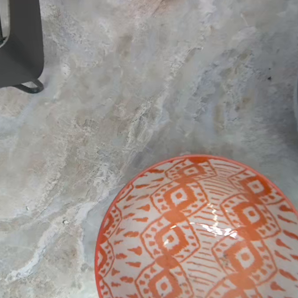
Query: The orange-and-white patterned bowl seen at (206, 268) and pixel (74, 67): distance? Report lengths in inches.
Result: 6.8 inches
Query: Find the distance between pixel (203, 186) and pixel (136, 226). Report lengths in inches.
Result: 2.0 inches
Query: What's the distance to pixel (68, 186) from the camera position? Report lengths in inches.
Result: 8.9 inches
